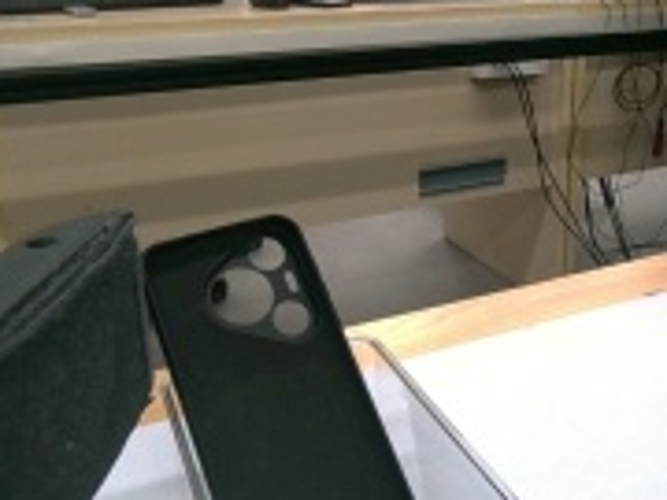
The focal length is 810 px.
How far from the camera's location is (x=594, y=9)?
1.671 meters

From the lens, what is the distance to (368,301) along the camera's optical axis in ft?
6.706

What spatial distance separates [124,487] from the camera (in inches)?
16.41

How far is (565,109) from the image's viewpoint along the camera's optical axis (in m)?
1.765

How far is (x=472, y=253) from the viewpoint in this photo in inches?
90.00

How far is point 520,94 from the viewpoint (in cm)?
171.2

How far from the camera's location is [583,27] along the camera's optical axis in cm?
164.9

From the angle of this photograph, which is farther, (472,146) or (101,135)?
(472,146)

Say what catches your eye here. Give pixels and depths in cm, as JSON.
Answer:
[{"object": "black phone case", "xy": [279, 412], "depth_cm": 36.5}]

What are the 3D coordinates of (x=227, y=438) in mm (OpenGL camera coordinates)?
(-43, -79, -357)

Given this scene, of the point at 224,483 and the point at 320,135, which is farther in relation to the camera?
the point at 320,135

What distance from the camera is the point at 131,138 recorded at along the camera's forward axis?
1.466 metres

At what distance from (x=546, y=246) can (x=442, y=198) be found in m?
0.372

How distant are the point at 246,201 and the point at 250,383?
123.3 cm

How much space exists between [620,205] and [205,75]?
135.1 cm

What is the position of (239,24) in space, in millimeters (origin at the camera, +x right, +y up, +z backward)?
(-162, 400, -1427)

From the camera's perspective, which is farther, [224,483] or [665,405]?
[665,405]

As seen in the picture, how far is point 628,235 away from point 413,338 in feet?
5.662
